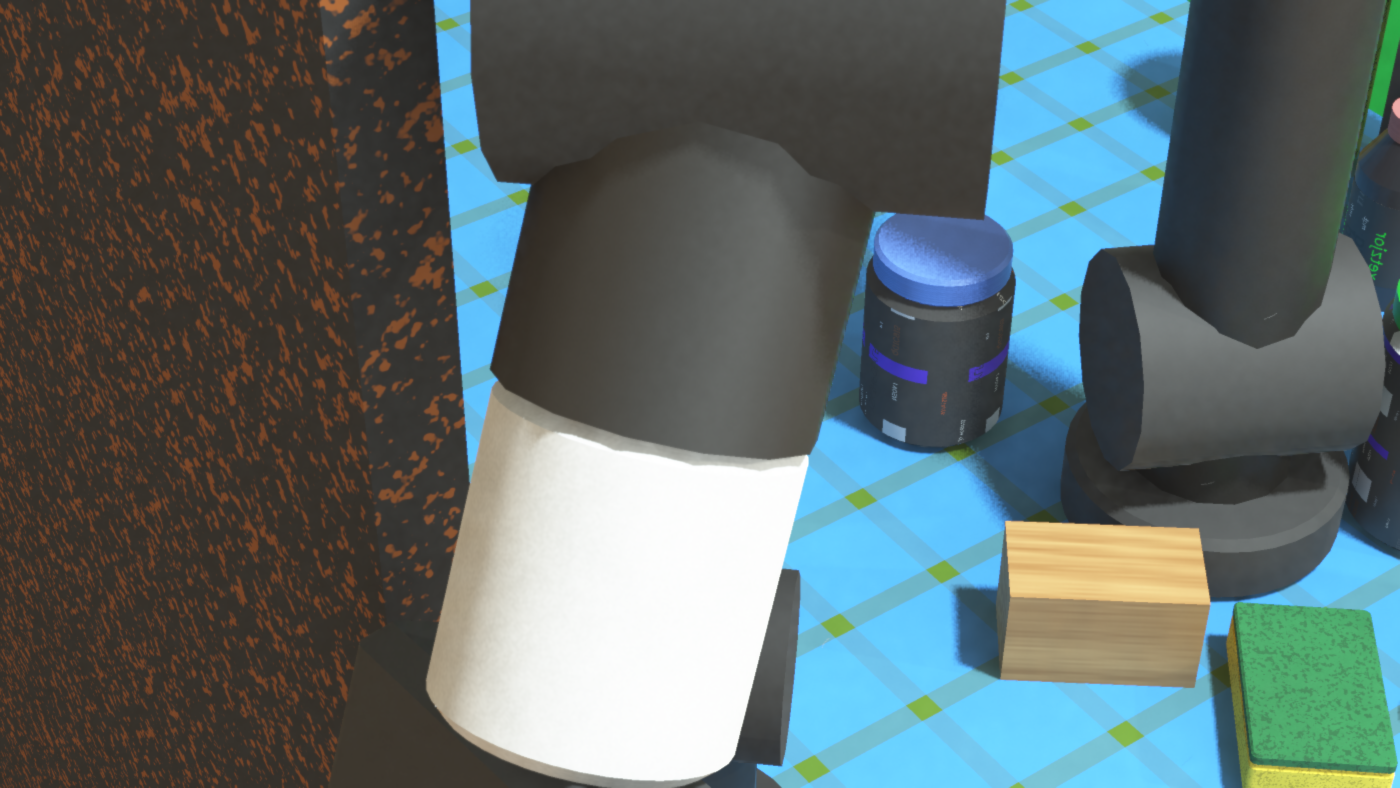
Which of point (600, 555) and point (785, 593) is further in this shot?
point (785, 593)

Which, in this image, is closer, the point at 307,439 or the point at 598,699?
the point at 598,699

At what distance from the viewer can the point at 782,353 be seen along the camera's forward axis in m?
0.364

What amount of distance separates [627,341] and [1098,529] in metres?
0.703

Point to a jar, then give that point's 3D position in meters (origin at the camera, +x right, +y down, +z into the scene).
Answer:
(936, 328), at (0.108, -0.030, 1.099)

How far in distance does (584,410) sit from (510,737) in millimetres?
53

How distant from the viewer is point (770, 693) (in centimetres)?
82.6

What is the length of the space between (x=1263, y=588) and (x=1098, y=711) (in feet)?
0.347

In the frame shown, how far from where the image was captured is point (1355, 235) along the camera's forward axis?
48.17 inches

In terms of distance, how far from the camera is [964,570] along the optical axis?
1087mm

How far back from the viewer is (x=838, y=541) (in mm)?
1101

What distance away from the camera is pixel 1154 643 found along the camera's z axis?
1.016m

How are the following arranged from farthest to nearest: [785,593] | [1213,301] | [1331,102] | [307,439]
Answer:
[1213,301]
[1331,102]
[785,593]
[307,439]

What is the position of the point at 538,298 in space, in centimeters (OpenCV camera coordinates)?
(-2.5, -1.5, 36.8)

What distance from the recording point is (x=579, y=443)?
0.364 metres

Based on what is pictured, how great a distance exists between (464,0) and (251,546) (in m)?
0.994

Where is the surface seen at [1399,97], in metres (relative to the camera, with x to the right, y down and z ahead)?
(0.354, -0.150, 1.224)

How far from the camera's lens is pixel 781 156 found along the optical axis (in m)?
0.354
